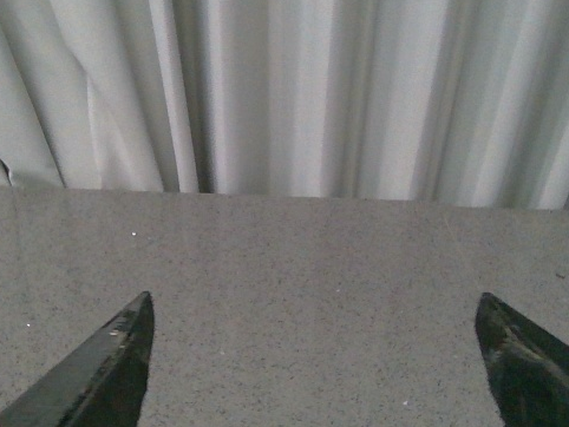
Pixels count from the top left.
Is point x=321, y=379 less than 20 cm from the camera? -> No
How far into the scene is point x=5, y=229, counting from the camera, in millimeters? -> Somewhere near 606 mm.
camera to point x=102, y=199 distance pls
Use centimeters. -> I'd say 67.5 cm.
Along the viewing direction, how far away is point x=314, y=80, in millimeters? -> 626 mm, roughly.
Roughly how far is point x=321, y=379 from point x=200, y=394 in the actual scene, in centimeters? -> Around 10.7 cm, point to point.
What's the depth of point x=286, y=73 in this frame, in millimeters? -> 643 mm from the camera.
